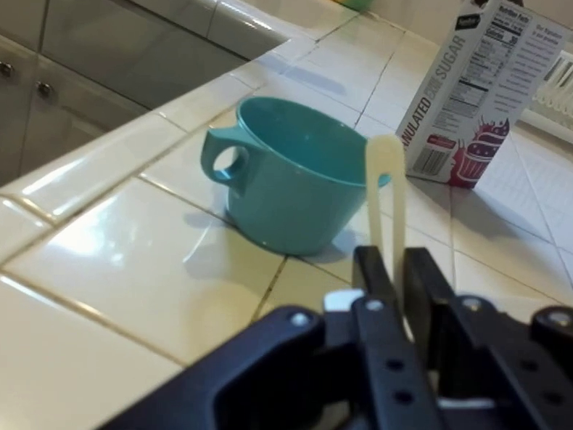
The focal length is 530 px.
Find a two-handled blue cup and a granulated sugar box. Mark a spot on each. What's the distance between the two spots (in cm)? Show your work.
Two-handled blue cup: at (297, 192), depth: about 27.3 cm
Granulated sugar box: at (478, 91), depth: about 46.5 cm
Offset in the image plane: about 18.6 cm
Depth offset = 46.5 - 27.3 = 19.2 cm
Total distance = sqrt(offset in the image plane^2 + depth offset^2) = sqrt(18.6^2 + 19.2^2) = 26.7 cm
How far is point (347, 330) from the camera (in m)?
0.125
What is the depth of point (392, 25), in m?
1.293
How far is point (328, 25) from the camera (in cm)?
96.7
